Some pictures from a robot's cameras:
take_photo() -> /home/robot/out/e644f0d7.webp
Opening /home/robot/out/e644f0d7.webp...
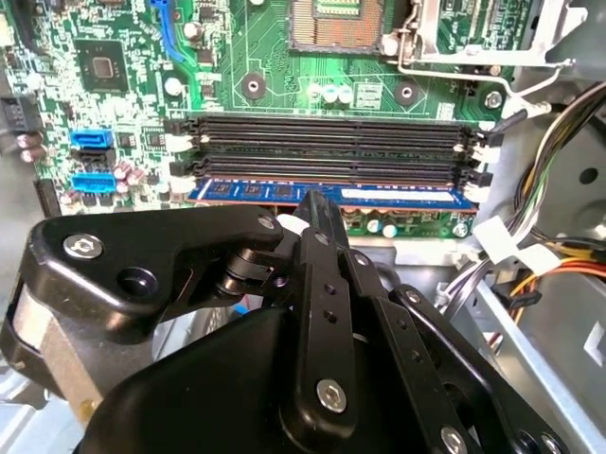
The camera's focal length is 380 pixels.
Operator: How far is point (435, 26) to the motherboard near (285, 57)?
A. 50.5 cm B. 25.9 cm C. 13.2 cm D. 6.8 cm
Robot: D. 6.8 cm
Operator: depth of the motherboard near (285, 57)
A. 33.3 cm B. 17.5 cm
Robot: B. 17.5 cm
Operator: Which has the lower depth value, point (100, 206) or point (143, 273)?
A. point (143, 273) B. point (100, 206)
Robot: A. point (143, 273)
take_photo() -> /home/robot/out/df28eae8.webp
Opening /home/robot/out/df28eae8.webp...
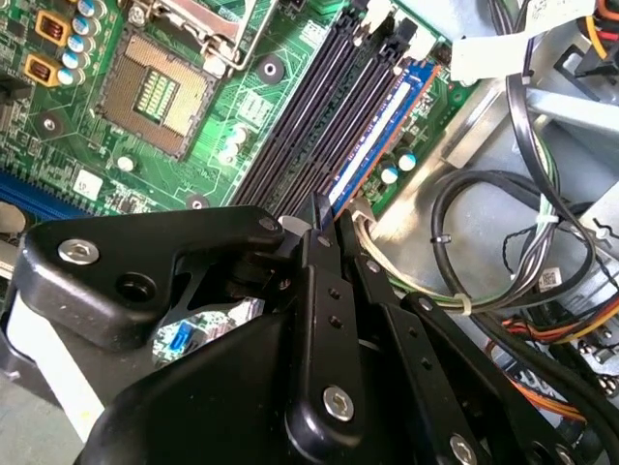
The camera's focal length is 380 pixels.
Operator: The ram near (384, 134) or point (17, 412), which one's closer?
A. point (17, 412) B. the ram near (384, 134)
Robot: B. the ram near (384, 134)
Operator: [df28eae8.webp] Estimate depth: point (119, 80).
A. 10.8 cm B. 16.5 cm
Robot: B. 16.5 cm
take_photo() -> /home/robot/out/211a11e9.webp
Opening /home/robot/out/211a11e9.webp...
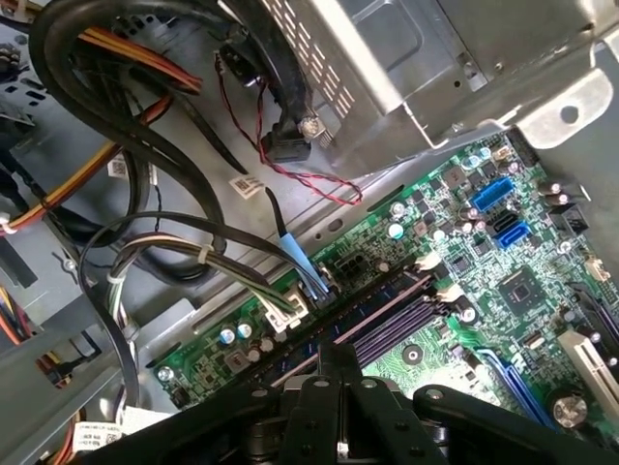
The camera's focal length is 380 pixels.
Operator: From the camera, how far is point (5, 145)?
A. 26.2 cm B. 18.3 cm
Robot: B. 18.3 cm
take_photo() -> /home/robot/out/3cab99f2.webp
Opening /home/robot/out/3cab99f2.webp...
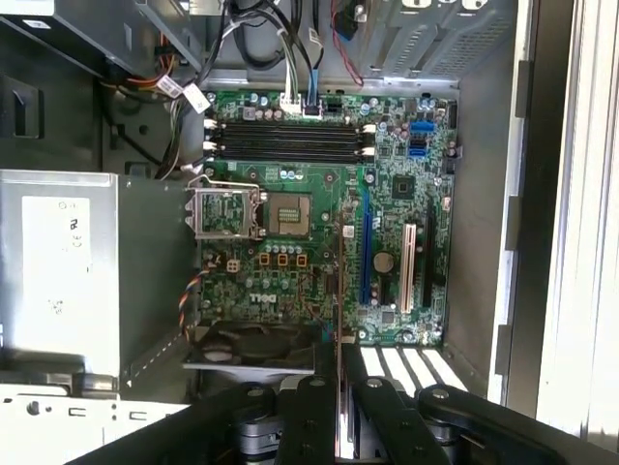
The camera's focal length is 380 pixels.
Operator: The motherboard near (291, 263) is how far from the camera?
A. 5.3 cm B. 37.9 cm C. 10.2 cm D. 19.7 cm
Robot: B. 37.9 cm
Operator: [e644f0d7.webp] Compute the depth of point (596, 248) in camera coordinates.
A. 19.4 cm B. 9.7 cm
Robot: A. 19.4 cm
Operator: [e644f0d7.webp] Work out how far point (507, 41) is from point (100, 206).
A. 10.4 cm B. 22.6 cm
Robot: B. 22.6 cm
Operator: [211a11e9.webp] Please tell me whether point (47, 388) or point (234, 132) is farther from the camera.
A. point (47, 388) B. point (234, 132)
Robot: B. point (234, 132)
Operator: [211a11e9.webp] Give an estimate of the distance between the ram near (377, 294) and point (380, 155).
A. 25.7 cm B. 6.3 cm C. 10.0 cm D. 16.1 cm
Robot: C. 10.0 cm
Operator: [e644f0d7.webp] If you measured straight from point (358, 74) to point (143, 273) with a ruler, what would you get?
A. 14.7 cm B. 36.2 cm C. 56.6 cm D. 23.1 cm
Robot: A. 14.7 cm
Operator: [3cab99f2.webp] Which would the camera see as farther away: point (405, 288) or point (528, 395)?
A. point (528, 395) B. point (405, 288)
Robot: B. point (405, 288)
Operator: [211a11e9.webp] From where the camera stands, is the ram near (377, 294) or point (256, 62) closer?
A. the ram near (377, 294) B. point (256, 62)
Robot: B. point (256, 62)
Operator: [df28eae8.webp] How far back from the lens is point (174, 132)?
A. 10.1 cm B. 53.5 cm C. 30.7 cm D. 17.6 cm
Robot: D. 17.6 cm
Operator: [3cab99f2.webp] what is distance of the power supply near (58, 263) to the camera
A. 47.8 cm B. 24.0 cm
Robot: B. 24.0 cm
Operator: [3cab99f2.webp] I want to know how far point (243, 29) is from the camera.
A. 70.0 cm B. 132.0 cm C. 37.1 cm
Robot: C. 37.1 cm
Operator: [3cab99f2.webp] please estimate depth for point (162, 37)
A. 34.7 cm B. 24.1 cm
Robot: A. 34.7 cm
